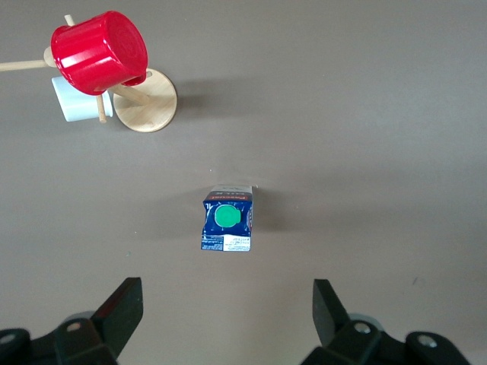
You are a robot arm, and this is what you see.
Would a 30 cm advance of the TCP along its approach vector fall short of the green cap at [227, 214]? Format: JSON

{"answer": false}

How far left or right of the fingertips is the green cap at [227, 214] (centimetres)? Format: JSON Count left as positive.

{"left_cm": 1.7}

